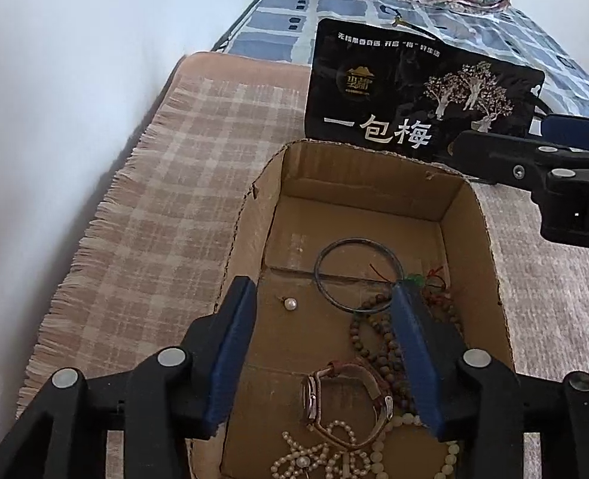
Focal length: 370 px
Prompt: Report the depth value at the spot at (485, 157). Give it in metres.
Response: 0.127m

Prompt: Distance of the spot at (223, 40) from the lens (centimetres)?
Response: 61.5cm

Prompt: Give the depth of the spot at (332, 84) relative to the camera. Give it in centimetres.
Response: 32.3cm

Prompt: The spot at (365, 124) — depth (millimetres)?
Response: 344mm

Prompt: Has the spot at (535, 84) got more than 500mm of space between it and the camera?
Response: no

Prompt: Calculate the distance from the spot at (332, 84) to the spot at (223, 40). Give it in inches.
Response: 16.1in

